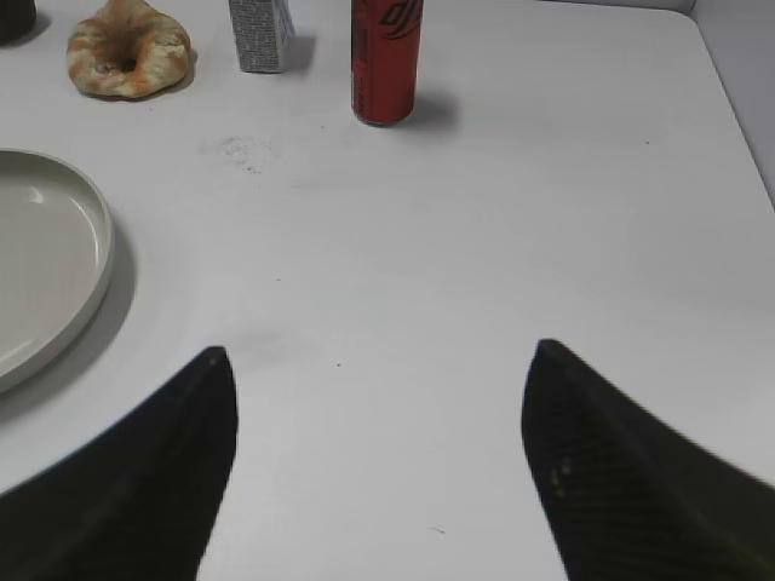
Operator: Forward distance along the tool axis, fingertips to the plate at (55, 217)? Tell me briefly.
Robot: Estimated 12.4 inches.
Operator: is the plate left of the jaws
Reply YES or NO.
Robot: YES
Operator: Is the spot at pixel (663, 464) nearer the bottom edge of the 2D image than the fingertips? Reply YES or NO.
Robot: YES.
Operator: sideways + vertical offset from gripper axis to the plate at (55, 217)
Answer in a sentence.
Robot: Move 9.1 inches to the left and 2.8 inches down.
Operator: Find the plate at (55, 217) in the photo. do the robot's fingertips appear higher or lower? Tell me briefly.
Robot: In the photo, the robot's fingertips appear lower than the plate at (55, 217).
